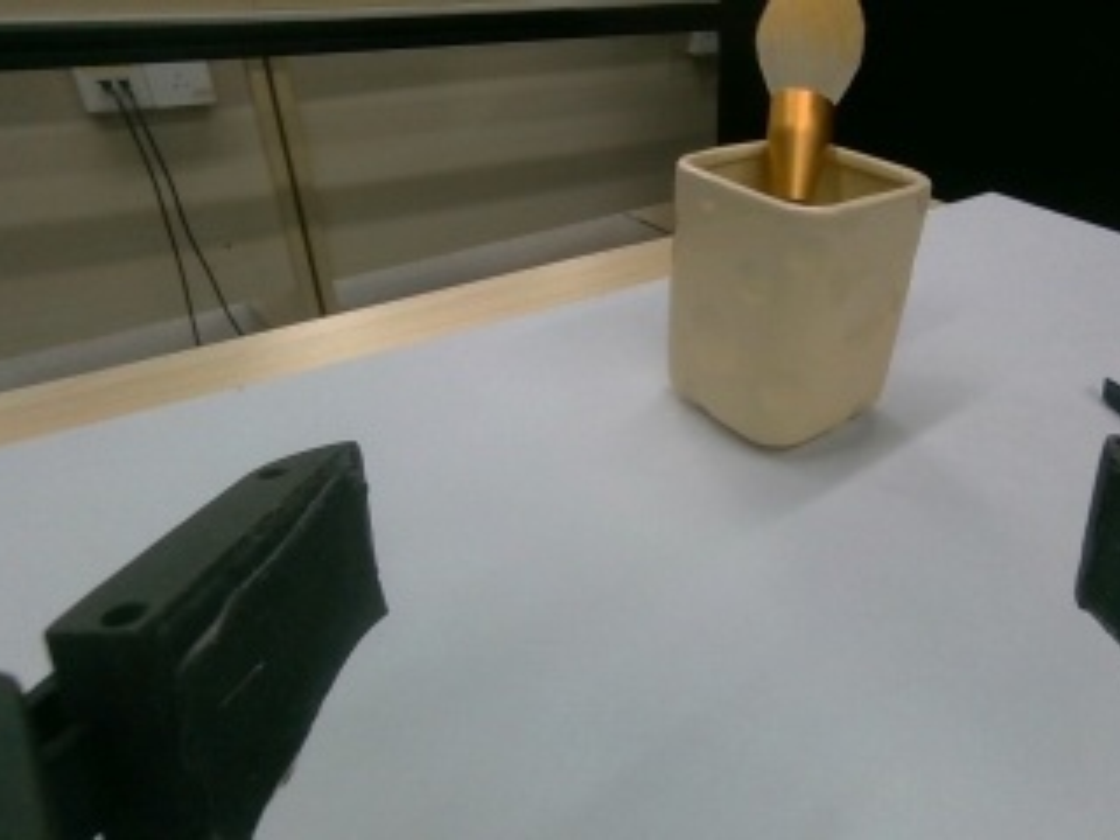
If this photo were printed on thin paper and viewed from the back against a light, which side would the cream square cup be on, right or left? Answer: Left
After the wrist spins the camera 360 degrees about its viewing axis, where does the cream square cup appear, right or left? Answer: Right
